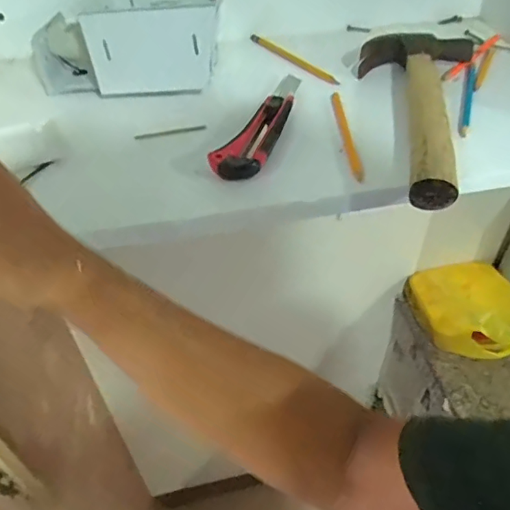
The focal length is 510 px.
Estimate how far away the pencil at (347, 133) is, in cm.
48.8
